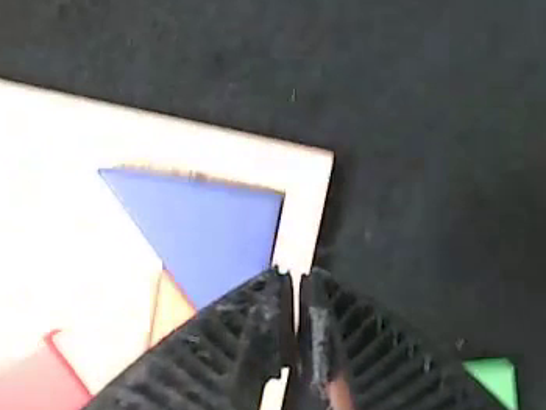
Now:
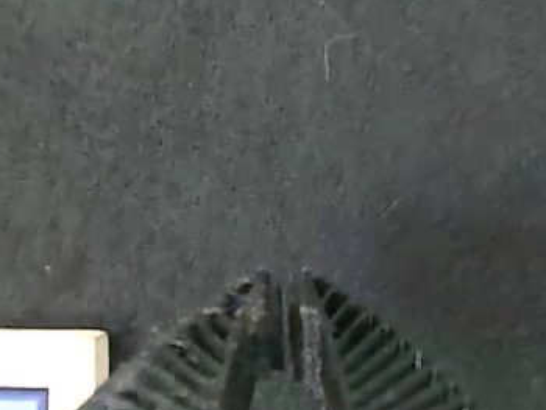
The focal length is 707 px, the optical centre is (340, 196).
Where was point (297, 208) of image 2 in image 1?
[508, 89]
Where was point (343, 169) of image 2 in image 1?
out of view
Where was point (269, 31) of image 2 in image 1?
out of view
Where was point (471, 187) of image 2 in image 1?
out of view
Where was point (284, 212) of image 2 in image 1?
[497, 90]
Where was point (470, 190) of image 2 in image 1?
out of view
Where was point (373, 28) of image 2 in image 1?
out of view
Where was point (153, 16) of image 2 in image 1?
out of view
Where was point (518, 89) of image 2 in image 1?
out of view
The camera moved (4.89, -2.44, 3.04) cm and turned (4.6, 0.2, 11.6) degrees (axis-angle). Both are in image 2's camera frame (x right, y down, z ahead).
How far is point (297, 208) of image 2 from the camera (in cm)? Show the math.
In image 1: (508, 89)
Lens distortion: small
Without the rotation = (508, 89) rotated by (-4.6, -0.2, -11.6) degrees = (485, 115)
Shift in x = 485 - 297 = 188 px
Pixels from centre = 485 - 340 = 145 px
Depth = (focal length * move right - pixels from centre * move ahead) / shift = (707 * 4.89 - 145 * 3.04) / 188 = (3457.23 - 440.8) / 188 = 3016.43 / 188 = 16.0 cm
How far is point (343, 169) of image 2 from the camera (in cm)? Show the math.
In image 1: out of view, so can't triangulate
Estimated depth ≈ 16.0 cm
